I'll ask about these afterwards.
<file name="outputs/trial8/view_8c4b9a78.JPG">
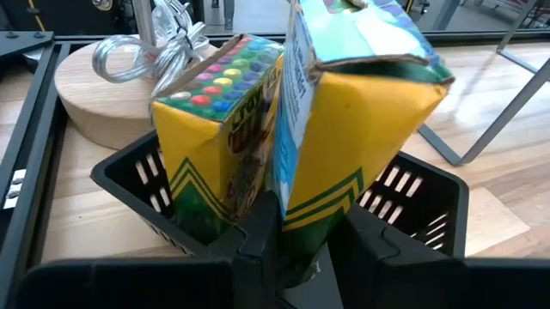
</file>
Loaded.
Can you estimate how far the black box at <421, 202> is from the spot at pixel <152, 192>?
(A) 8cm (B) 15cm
(B)
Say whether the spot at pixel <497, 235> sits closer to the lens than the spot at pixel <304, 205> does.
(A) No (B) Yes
(A)
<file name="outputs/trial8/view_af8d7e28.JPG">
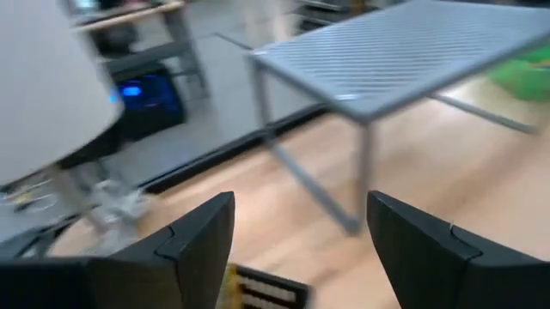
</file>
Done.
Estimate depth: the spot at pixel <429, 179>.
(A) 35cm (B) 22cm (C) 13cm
(A)
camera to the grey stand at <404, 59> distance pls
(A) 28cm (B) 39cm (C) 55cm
(A)
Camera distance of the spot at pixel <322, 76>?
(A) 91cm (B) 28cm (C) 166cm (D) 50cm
(B)
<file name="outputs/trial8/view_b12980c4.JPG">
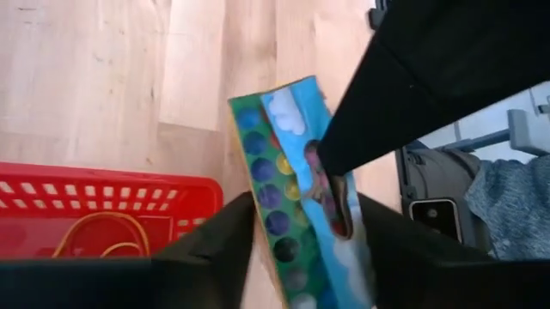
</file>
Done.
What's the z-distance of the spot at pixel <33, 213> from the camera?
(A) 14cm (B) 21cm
(A)
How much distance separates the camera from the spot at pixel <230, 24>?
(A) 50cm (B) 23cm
(B)
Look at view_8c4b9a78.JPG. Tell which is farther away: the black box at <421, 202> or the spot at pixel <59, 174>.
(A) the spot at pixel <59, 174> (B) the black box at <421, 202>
(A)
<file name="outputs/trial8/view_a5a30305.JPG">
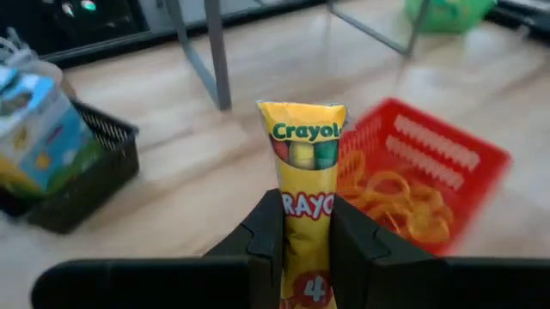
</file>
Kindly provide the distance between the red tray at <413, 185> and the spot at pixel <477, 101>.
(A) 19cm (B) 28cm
(A)
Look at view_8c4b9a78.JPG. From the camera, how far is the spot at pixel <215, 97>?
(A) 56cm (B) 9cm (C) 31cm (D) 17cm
(B)
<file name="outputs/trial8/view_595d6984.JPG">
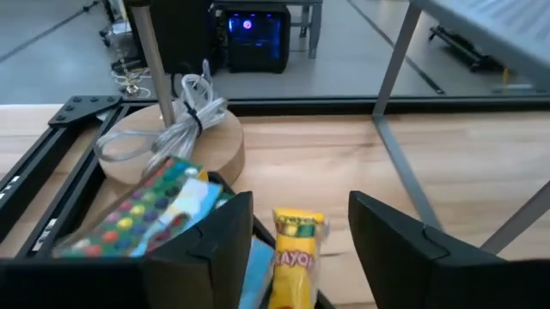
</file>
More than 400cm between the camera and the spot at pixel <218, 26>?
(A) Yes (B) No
(B)
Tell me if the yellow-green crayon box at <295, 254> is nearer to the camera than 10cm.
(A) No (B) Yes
(A)
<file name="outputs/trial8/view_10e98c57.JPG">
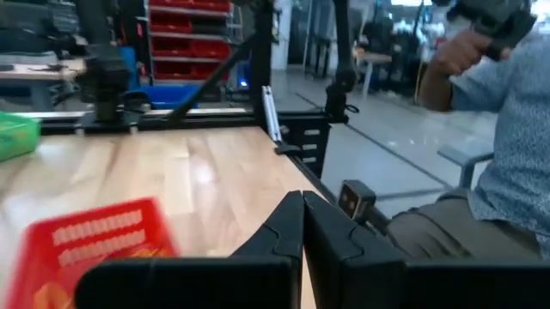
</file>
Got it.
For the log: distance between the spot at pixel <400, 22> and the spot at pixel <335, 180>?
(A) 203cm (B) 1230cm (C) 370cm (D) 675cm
(C)
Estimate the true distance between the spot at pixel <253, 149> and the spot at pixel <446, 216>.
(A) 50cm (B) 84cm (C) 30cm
(A)
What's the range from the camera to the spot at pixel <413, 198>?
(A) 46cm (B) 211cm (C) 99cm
(B)
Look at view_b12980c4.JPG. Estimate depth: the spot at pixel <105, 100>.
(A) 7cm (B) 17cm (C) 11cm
(B)
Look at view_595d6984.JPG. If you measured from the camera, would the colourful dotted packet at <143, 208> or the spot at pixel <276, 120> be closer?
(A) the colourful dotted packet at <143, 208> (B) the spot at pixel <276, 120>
(A)
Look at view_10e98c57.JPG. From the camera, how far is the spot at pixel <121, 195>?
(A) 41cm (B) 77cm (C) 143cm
(A)
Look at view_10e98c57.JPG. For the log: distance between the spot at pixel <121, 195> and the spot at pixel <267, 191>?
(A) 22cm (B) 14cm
(A)
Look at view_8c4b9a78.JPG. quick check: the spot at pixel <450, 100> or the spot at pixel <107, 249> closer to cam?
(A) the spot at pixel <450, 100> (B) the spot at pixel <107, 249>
(B)
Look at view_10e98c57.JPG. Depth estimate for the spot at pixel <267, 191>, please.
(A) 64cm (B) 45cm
(B)
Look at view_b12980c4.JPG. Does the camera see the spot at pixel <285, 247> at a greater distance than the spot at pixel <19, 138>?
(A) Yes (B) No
(B)
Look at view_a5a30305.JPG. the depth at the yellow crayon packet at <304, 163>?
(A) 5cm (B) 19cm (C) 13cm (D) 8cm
(D)
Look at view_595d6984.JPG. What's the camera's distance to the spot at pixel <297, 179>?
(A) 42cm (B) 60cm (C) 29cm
(C)
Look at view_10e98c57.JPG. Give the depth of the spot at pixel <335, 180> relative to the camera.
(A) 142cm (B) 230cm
(B)
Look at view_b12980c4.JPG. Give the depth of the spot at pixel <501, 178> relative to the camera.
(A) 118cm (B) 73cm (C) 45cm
(B)
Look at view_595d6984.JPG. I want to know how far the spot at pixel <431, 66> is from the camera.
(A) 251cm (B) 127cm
(A)
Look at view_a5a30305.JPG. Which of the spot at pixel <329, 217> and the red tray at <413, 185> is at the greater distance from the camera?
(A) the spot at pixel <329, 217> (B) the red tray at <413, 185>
(B)
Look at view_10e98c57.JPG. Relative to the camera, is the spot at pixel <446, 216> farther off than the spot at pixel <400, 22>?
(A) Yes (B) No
(B)
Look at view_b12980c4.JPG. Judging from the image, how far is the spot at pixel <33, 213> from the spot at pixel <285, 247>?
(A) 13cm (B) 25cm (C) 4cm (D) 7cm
(A)
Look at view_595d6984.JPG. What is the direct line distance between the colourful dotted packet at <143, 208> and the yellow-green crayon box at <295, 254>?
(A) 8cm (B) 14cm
(A)
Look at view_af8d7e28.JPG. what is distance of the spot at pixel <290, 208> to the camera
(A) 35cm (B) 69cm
(A)
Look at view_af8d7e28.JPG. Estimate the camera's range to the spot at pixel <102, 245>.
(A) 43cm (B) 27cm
(B)
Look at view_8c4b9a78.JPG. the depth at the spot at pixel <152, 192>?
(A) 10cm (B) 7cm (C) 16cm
(C)
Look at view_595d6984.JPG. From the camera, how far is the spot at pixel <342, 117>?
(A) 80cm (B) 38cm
(B)
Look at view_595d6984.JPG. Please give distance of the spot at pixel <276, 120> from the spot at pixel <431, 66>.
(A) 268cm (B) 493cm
(A)
